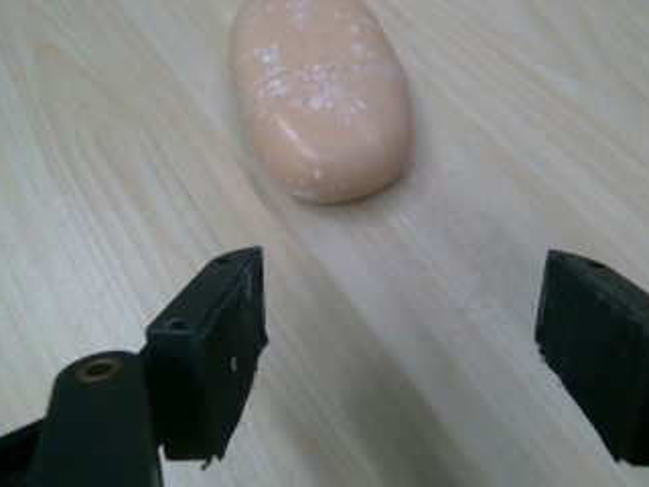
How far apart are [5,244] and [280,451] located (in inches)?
4.64

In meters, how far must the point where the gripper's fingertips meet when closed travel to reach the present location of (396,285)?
0.035

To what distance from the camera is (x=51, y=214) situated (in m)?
0.162

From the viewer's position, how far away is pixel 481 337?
13.7 cm

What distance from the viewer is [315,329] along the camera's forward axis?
142 mm

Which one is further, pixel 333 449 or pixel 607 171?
pixel 607 171

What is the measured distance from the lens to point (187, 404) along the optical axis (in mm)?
69

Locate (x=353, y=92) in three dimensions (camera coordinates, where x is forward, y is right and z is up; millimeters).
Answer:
(140, 10, 48)

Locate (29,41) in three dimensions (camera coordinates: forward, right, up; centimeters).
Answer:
(19.0, -12.1, 8.3)

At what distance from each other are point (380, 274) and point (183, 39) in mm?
128

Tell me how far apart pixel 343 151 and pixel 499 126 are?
68 millimetres

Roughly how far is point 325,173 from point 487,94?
0.079 m

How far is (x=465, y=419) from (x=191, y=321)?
97 mm

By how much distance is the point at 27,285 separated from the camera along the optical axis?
0.153 metres

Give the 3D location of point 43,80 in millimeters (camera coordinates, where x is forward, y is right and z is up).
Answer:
(182, -111, 65)

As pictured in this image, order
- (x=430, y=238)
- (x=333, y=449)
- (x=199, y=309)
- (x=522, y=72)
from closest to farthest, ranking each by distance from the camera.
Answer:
(x=199, y=309), (x=333, y=449), (x=430, y=238), (x=522, y=72)

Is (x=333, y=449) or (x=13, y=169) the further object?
(x=13, y=169)

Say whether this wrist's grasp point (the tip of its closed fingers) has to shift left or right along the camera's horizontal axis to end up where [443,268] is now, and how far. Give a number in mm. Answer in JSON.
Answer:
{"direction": "right", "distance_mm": 23}

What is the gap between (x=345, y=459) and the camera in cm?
12.9

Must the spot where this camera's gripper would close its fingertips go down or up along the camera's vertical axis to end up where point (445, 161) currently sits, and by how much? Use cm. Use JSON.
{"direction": "up", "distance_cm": 3.9}

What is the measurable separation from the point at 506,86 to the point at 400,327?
0.343 ft

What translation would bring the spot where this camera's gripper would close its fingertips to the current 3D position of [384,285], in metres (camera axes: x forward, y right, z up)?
(0.034, 0.003, -0.005)

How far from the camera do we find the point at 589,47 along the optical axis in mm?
172

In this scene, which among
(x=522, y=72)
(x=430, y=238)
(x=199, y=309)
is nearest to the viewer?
(x=199, y=309)

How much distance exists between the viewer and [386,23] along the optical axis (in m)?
0.183

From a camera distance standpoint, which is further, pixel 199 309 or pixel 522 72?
pixel 522 72

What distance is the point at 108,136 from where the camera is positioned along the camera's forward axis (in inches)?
6.75
